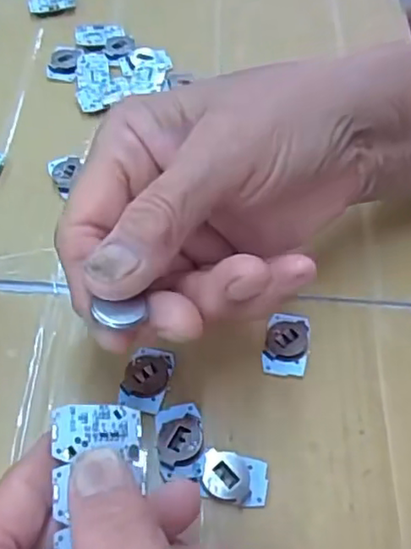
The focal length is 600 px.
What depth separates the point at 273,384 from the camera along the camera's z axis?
0.25m

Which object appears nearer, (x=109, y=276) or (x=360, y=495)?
(x=109, y=276)

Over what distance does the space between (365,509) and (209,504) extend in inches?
2.25

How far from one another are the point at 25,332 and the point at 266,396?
0.11m

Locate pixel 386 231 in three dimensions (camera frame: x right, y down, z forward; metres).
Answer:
(0.085, -0.019, 0.302)

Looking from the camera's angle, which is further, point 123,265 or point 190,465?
point 190,465

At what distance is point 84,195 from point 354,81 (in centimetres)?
10.4

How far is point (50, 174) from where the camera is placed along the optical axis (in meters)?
0.30

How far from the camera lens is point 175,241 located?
0.20m

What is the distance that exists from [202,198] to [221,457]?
9.6 centimetres

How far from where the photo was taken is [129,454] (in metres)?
0.19

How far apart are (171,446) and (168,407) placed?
0.71 inches

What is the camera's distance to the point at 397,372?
0.839 ft

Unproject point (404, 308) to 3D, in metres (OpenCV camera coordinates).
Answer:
(0.087, 0.016, 0.278)

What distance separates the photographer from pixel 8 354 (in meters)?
0.24

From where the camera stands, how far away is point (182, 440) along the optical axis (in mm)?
221

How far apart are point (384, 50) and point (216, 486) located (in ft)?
0.58

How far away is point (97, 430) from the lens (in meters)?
0.18

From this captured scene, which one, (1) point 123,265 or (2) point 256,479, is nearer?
(1) point 123,265

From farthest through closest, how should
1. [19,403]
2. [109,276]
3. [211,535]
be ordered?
[19,403], [211,535], [109,276]

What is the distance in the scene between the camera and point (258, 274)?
7.79 inches

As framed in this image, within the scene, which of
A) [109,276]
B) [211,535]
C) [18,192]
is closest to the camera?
[109,276]

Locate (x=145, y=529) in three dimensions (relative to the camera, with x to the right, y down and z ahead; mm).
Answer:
(-15, 63, 143)
